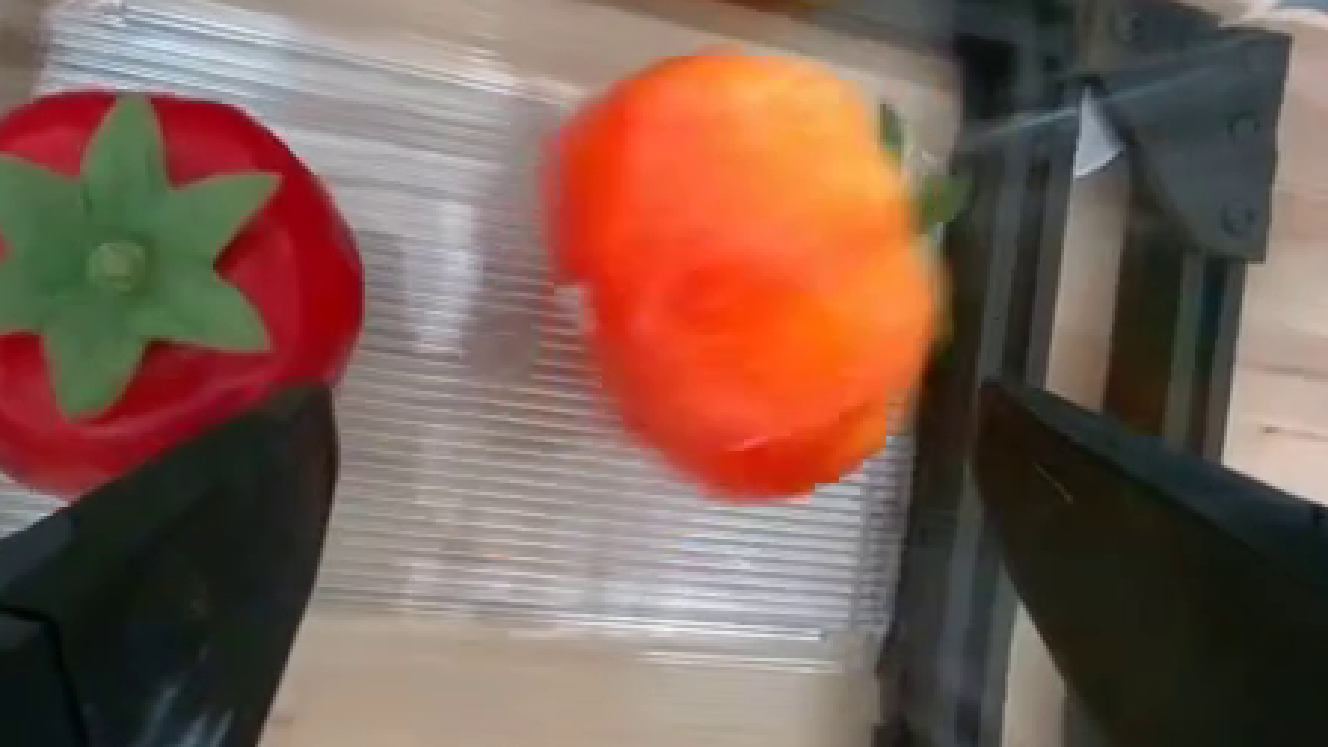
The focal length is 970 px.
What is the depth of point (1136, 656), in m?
0.08
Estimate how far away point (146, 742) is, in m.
0.07
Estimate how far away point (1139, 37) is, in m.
0.23
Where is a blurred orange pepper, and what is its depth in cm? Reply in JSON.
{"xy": [748, 271], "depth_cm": 16.4}
